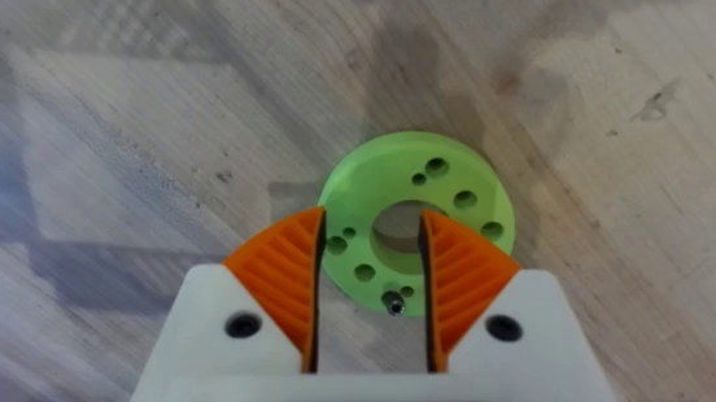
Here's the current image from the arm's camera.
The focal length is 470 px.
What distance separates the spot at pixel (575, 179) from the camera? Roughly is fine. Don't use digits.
twenty-one centimetres
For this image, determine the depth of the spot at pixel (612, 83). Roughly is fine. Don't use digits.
nineteen centimetres
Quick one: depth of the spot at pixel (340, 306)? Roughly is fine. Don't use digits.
twenty-five centimetres
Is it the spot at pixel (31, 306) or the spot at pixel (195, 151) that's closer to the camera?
the spot at pixel (195, 151)
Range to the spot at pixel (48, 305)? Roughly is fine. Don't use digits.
twenty-seven centimetres
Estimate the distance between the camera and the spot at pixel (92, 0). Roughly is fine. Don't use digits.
nineteen centimetres
